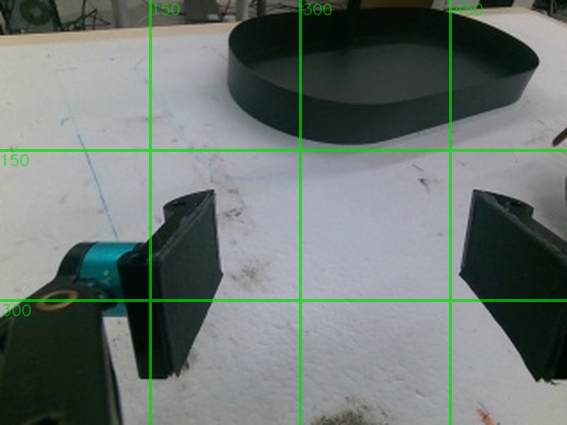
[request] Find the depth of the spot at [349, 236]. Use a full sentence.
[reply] From the viewpoint of this photo, the spot at [349, 236] is 19.3 centimetres away.
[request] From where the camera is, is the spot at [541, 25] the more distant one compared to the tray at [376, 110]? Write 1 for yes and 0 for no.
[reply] 1
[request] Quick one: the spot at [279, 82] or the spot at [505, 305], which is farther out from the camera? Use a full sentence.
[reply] Checking the spot at [505, 305] against the spot at [279, 82], the farther from the camera turns out to be the spot at [279, 82].
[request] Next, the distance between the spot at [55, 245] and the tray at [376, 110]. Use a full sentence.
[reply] Measured in 3D, the distance from the spot at [55, 245] to the tray at [376, 110] is 18.7 centimetres.
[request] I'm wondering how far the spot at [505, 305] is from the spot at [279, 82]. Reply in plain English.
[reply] Straight-line distance, the spot at [279, 82] to the spot at [505, 305]: 25.7 centimetres.
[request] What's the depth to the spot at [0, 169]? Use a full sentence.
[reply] The estimated depth of the spot at [0, 169] from the camera is 20.4 centimetres.
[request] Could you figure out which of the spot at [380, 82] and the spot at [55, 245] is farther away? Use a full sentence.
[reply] Ranking the spot at [380, 82] and the spot at [55, 245] by depth, the farther comes out as the spot at [380, 82].
